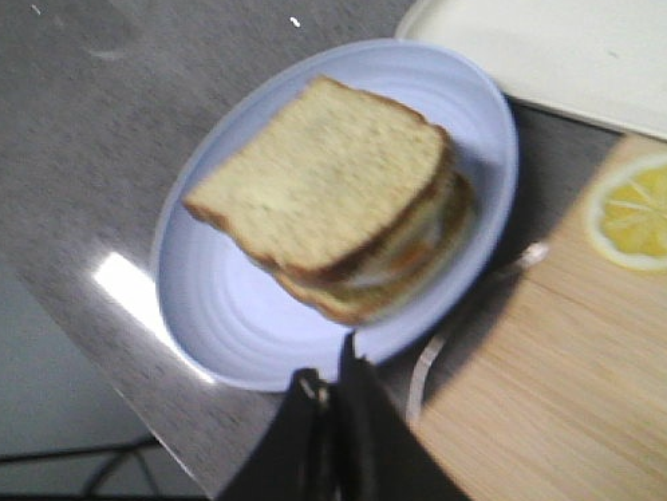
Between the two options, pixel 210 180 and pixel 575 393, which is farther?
pixel 210 180

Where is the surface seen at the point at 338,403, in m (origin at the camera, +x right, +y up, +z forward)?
(0.001, -0.023, 0.098)

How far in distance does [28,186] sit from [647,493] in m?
0.524

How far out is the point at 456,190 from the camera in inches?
12.93

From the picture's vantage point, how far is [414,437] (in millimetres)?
88

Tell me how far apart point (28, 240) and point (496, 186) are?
0.386 metres

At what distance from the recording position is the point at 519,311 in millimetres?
300

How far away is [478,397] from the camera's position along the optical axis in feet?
0.946

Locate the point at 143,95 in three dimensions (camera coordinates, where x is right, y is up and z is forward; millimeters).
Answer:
(-160, 131, 553)

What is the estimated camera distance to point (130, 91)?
0.567 metres

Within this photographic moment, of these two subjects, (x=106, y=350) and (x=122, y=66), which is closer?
(x=106, y=350)

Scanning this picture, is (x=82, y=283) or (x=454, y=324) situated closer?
(x=454, y=324)

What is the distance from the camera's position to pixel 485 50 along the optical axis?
1.273 feet

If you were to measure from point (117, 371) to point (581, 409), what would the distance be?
0.281 meters

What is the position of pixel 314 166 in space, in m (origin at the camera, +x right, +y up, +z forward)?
(-0.010, 0.044, 0.346)

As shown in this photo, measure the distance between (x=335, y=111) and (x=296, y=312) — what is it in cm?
11.4

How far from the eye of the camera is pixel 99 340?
0.440 metres

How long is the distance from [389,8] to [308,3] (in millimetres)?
78

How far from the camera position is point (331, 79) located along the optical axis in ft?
1.219

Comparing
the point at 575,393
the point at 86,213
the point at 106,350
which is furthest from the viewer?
the point at 86,213

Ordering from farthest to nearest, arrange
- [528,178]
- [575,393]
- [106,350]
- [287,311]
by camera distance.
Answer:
[106,350], [287,311], [528,178], [575,393]

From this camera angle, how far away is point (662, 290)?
26.9 cm

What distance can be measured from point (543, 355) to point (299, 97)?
195 mm
